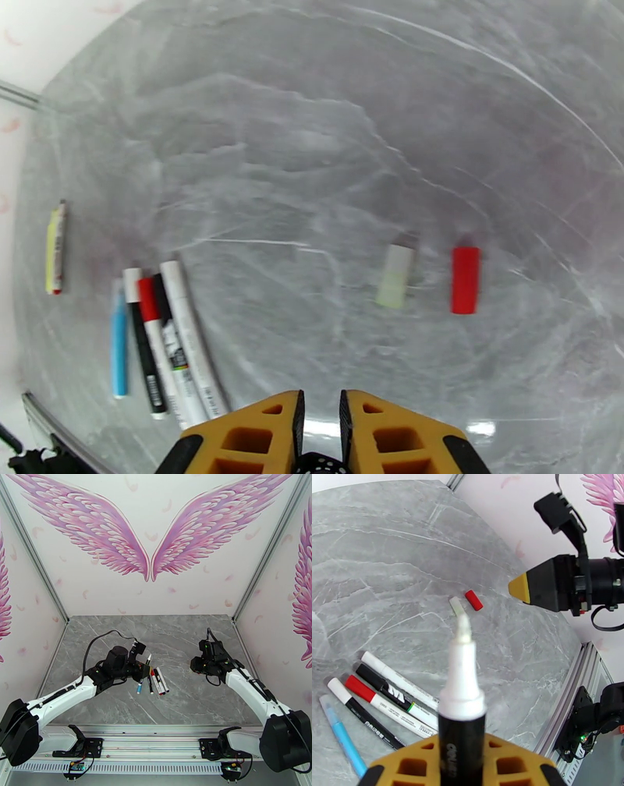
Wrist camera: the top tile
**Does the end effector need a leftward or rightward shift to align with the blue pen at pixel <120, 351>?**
Easy: left.

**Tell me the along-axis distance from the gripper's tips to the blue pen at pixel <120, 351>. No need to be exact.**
Roughly 13 cm ahead of the tips.

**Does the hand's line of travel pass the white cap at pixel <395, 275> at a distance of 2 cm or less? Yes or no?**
No

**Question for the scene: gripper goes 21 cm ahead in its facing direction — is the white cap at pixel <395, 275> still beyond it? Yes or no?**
No

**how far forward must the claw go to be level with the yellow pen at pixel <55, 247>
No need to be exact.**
23 cm in the pointing direction.

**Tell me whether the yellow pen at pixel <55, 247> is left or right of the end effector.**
Pretty sure it's left.

